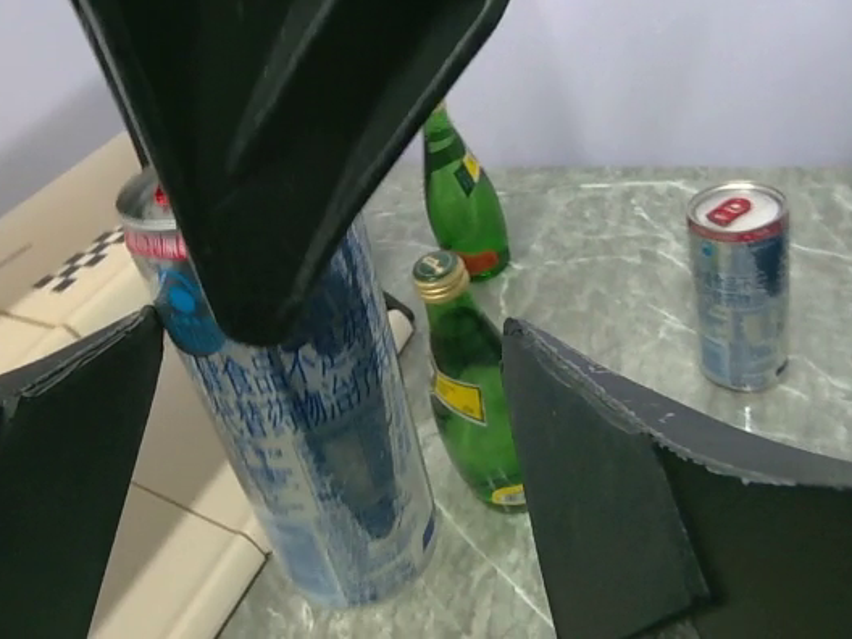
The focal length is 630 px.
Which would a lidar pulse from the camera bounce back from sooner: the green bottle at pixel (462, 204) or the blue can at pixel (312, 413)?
The blue can
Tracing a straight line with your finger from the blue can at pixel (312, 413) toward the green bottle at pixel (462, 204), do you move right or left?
Right
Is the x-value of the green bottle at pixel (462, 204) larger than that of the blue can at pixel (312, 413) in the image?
Yes
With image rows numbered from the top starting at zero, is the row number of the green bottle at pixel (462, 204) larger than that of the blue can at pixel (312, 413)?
No
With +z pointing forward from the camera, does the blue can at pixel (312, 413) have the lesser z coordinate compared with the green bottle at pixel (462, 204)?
Yes
